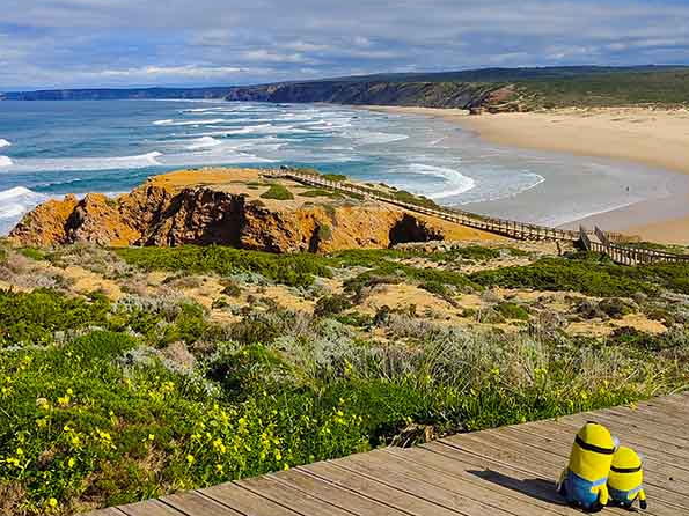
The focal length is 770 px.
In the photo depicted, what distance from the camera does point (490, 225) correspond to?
32802 millimetres

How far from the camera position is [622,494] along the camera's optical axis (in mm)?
4374

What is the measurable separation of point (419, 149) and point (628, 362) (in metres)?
63.4

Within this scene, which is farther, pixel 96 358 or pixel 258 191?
pixel 258 191

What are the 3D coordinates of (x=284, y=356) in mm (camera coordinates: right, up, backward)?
(-671, -1057, -8572)

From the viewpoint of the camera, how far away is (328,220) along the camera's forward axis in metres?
29.1

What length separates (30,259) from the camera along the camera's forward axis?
1690 centimetres

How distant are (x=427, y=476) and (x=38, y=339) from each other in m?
6.04

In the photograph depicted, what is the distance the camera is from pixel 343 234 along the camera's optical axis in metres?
29.3

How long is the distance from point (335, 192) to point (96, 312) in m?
23.4

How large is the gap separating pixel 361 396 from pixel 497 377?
1377 mm

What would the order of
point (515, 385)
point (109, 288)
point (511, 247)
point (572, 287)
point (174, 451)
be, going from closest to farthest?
point (174, 451), point (515, 385), point (109, 288), point (572, 287), point (511, 247)

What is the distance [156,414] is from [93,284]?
32.6ft

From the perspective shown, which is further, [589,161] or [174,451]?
[589,161]

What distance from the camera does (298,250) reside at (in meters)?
28.4

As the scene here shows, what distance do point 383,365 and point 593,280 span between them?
13671 millimetres

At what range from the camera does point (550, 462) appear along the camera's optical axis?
5022 mm

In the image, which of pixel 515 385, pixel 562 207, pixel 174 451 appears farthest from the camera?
pixel 562 207

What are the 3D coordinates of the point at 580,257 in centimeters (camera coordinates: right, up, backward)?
(783, 11, -2618)

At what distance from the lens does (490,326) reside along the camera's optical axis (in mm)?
14007

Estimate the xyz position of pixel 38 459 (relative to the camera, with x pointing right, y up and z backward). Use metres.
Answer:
(-1.93, -1.25, -4.92)

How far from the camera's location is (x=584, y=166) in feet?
191

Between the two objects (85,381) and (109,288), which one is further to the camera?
(109,288)
